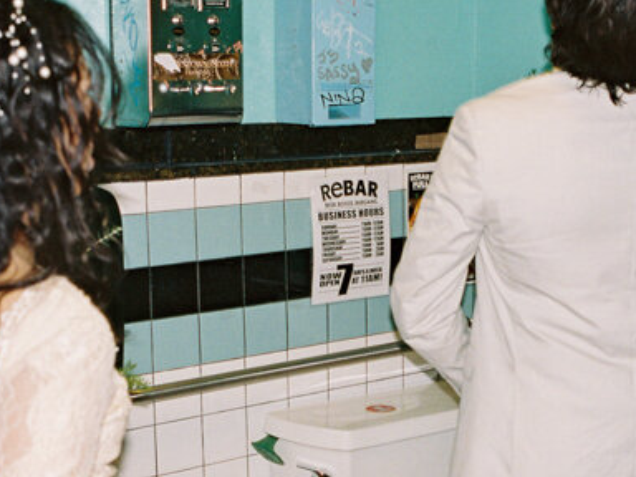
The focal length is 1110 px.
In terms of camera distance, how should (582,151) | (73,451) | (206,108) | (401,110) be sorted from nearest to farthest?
(73,451), (582,151), (206,108), (401,110)

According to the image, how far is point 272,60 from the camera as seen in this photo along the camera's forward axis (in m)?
2.66

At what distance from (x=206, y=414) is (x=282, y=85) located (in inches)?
31.5

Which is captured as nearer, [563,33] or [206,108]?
[563,33]

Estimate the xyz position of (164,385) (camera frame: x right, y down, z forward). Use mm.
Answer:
(-343, 328, 2467)

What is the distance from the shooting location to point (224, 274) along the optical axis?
254cm

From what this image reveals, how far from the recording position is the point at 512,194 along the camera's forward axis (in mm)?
1896

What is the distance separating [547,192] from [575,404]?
387mm

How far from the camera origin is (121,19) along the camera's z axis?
235cm

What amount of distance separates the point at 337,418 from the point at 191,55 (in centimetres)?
89

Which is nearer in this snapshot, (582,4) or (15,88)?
(15,88)

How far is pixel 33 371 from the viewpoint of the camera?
43.8 inches

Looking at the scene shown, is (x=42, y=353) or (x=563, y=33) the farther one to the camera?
(x=563, y=33)

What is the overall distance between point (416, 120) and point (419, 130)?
0.09 feet

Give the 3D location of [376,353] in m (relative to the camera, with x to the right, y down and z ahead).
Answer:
(0.15, 0.29, 2.84)

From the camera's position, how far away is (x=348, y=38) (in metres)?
2.64

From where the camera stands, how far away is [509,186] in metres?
1.90

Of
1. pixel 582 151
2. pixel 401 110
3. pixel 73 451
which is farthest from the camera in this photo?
pixel 401 110

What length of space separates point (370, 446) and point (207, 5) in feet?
3.41

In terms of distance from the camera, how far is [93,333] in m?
1.16

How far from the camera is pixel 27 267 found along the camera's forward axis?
1.20 meters

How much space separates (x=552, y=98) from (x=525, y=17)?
107cm

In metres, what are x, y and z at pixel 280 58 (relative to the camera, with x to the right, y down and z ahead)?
(-0.09, -0.43, 2.64)
